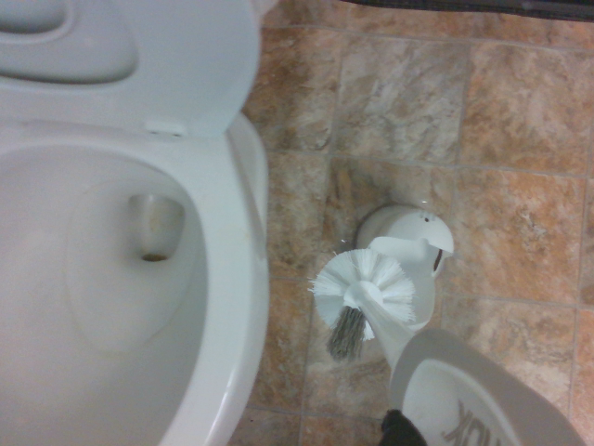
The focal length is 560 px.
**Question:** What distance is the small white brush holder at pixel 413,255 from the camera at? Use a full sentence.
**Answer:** The distance from the camera to the small white brush holder at pixel 413,255 is 0.756 meters.

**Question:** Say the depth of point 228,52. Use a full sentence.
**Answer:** The distance between the lens and point 228,52 is 0.394 meters.

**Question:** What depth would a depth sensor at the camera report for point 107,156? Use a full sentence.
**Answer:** In camera coordinates, point 107,156 has a depth of 0.583 meters.

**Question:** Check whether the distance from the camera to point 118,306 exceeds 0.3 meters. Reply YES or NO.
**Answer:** YES

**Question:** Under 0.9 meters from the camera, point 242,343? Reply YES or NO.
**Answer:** YES

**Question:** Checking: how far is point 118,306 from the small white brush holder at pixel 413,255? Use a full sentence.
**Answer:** The straight-line distance between point 118,306 and the small white brush holder at pixel 413,255 is 0.386 meters.

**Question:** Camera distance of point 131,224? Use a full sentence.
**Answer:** The z-distance from the camera to point 131,224 is 0.766 meters.

